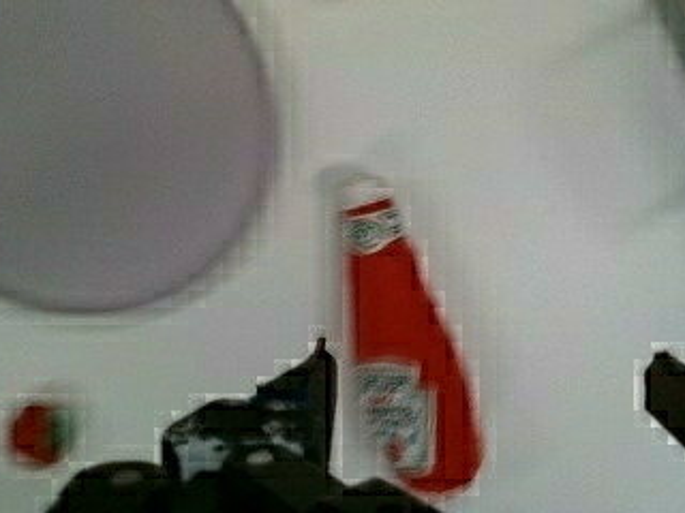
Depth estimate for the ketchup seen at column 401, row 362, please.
around 15 inches
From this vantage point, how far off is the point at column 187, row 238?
around 17 inches
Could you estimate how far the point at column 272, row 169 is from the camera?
around 17 inches
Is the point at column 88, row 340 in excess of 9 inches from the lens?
yes
